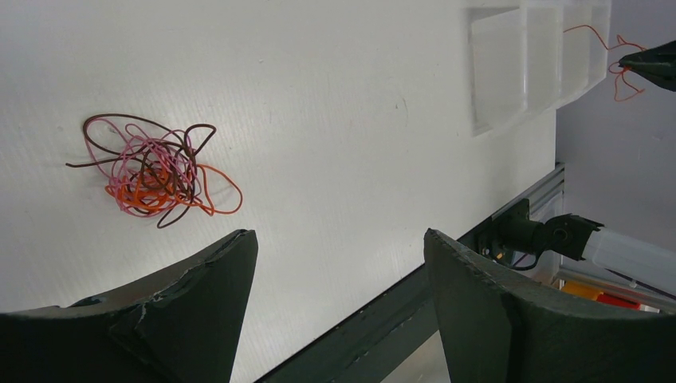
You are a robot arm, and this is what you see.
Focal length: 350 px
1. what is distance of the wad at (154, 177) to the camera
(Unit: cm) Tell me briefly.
Somewhere near 23.9 cm.
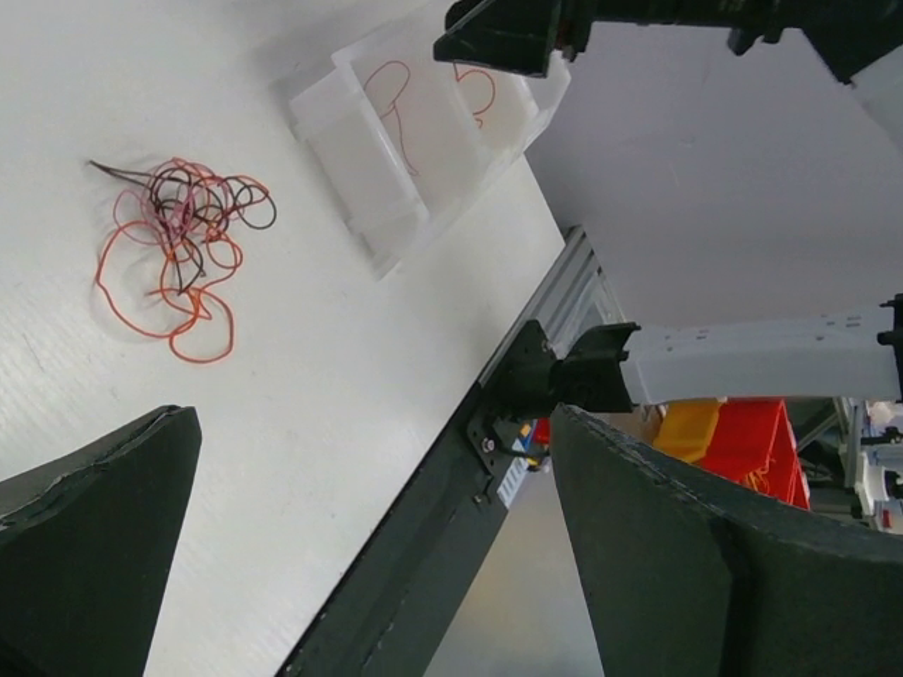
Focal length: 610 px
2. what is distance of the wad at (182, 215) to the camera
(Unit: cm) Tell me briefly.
Somewhere near 42.6 cm.
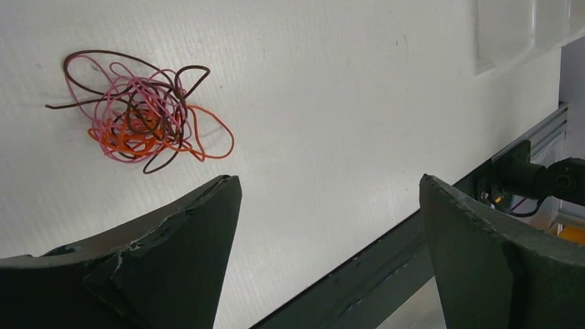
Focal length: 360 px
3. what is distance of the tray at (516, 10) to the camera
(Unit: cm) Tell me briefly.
Somewhere near 46.9 cm.
